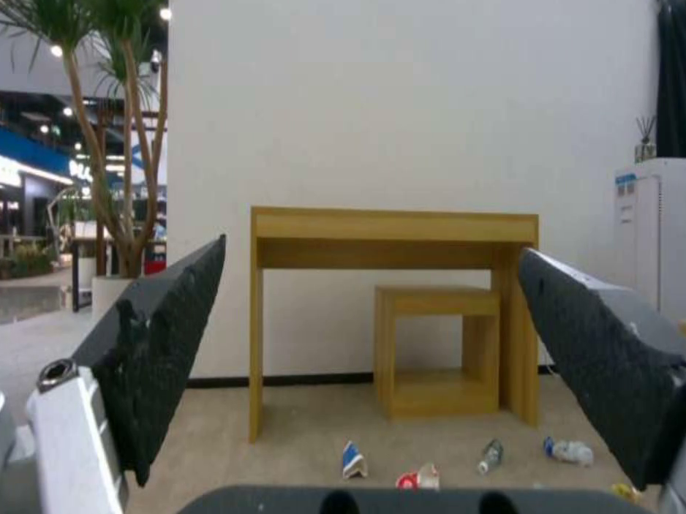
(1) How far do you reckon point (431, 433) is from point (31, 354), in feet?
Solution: The estimated distance from point (31, 354) to point (431, 433) is 9.6 feet.
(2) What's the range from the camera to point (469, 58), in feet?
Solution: From the lens, point (469, 58) is about 7.6 feet away.
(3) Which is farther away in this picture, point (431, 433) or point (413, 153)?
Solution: Between point (431, 433) and point (413, 153), the more distant from the lens is point (413, 153).
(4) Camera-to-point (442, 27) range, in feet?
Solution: The camera depth at point (442, 27) is 7.5 feet.
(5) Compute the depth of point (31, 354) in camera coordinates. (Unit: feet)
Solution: The z-distance from the camera to point (31, 354) is 8.6 feet.
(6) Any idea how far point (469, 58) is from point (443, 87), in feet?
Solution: The Euclidean distance from point (469, 58) to point (443, 87) measures 0.8 feet.
